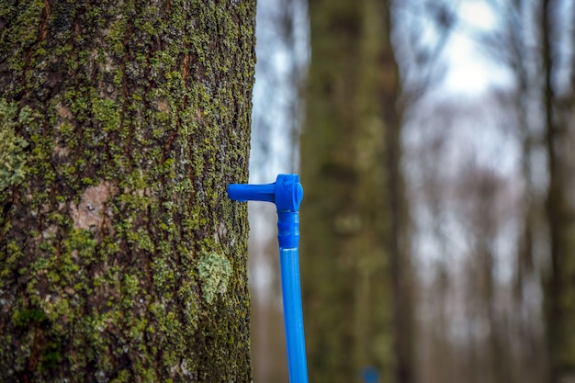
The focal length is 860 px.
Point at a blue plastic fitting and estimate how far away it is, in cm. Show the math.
Pixel: (271, 192)
Endpoints: (228, 192), (302, 193)
Apparent size = √((302 - 228)² + (193 - 192)²) = 74 px
True size ≈ 4.5 cm
Distance from the camera = focal length · true size / apparent size = 860 · 4.5 / 74 = 52.3 cm
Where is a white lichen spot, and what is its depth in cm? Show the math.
Pixel: (213, 275)
Endpoints: (210, 303), (214, 252)
Apparent size = √((214 - 210)² + (303 - 252)²) = 51 px
True size ≈ 3.0 cm
Distance from the camera = focal length · true size / apparent size = 860 · 3.0 / 51 = 50.6 cm
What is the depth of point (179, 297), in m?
0.486
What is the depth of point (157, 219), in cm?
48.6
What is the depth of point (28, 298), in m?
0.465
